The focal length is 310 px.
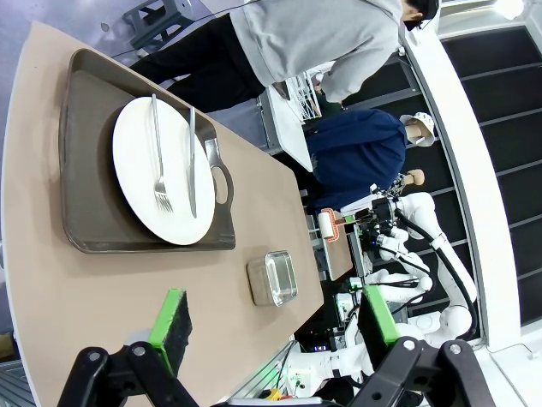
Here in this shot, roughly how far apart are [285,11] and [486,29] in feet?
14.00

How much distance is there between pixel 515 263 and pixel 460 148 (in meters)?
1.72

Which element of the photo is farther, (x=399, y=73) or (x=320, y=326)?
(x=399, y=73)

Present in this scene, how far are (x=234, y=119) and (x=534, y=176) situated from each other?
385.4cm

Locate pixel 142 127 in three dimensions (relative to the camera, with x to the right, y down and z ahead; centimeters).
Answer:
(-20.3, -12.1, 45.4)

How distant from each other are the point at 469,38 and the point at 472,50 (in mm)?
222

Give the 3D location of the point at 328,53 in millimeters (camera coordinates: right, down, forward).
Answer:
(200, -524, 991)

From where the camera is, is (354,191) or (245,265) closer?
(245,265)

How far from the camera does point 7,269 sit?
0.22 meters

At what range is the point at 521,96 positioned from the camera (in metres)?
3.09

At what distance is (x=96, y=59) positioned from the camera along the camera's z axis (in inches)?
14.60

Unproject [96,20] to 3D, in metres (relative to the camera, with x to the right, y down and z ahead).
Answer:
(-0.985, -1.041, 1.347)

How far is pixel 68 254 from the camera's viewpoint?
0.989 feet

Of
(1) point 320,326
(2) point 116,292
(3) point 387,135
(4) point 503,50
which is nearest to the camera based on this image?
(2) point 116,292

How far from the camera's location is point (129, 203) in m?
0.39

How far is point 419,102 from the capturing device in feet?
12.52

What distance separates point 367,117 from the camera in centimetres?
186.1

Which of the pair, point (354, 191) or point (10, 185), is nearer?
point (10, 185)

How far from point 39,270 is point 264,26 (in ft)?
3.28

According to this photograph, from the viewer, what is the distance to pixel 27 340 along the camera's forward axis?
0.22 m

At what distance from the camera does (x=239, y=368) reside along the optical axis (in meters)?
0.55

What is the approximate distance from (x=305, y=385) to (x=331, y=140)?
1422mm

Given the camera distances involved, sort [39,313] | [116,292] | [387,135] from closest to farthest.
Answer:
1. [39,313]
2. [116,292]
3. [387,135]
